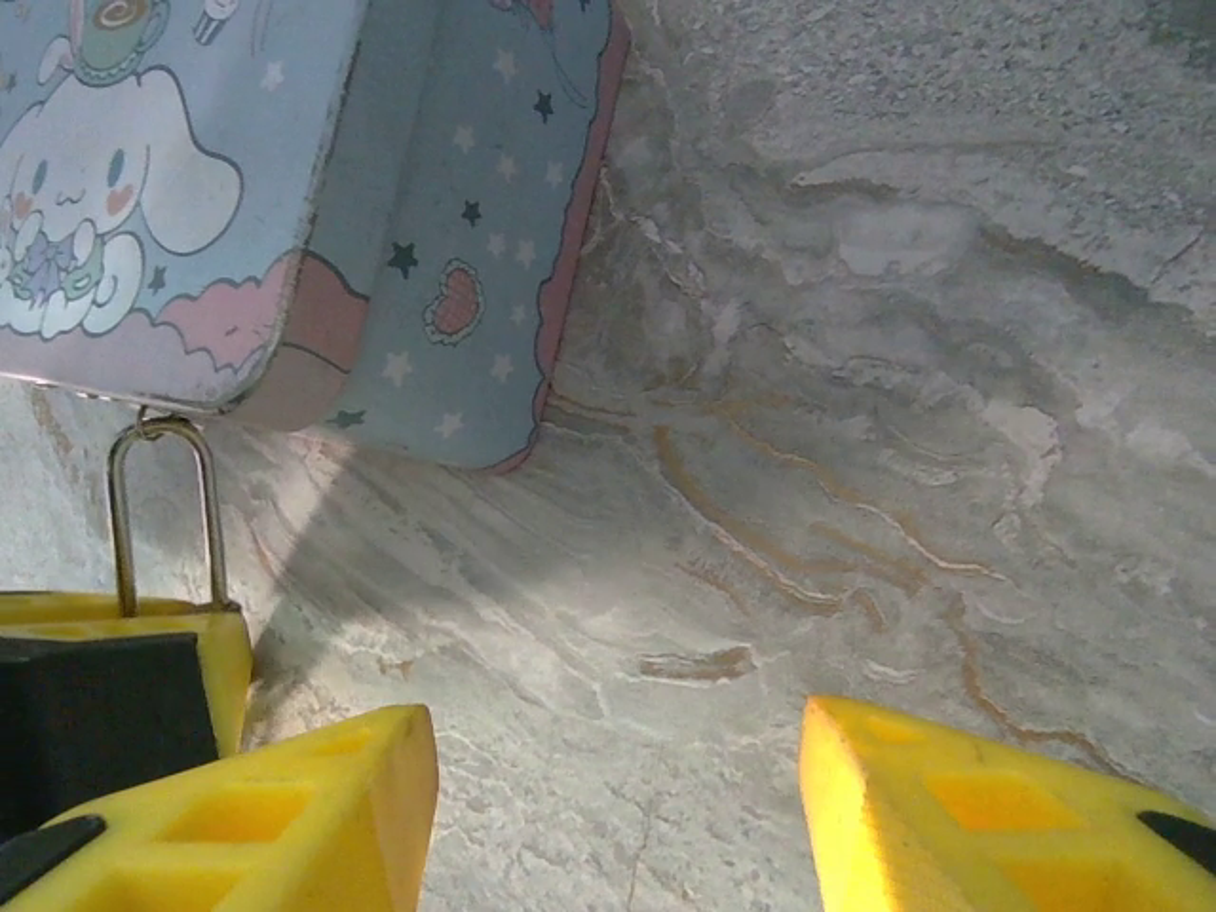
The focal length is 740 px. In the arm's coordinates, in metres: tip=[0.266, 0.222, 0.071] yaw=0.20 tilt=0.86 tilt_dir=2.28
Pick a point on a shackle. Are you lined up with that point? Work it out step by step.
Shackle: pixel (164, 513)
Spot straight below the gripper: (762, 711)
Error right in the picture ≈ -0.201 m
Error up in the picture ≈ 0.061 m
Picture right, in the arm's axes = (cos(yaw), sin(yaw)) = (cos(0.20), sin(0.20)) = (0.980, 0.199)
Picture up, in the arm's axes = (-sin(yaw), cos(yaw)) = (-0.199, 0.980)
Move = error right × picture right + error up × picture up = -0.201 × (0.980, 0.199) + 0.061 × (-0.199, 0.980) = (-0.209, 0.020) m
Goal = tip + move = (0.266, 0.222) + (-0.209, 0.020) = (0.057, 0.242) m
Distance to move = √((-0.209)² + 0.020²) = 0.210 m
Lined up (within 0.02 m)? 0.210 ≥ 0.02, so no
